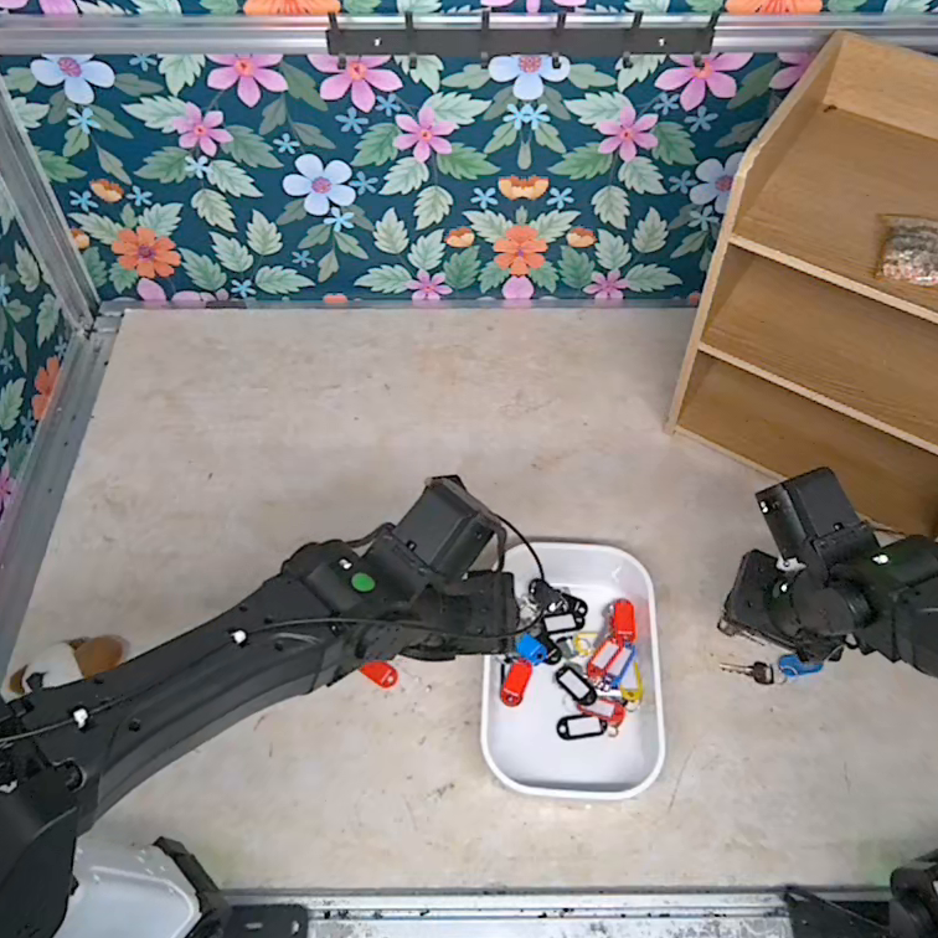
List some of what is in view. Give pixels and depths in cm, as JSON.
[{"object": "wooden shelf unit", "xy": [921, 262], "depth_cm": 79.9}]
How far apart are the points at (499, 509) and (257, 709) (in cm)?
53.8
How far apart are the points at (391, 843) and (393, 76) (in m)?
0.778
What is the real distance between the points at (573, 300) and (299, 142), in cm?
42.8
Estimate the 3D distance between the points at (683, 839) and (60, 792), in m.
0.591
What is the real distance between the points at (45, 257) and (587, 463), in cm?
74.1
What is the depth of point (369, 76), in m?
1.011
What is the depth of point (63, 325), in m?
1.238
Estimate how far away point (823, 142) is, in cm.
93.3
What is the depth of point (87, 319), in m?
1.250
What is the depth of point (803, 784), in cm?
84.3
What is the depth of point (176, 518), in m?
1.024
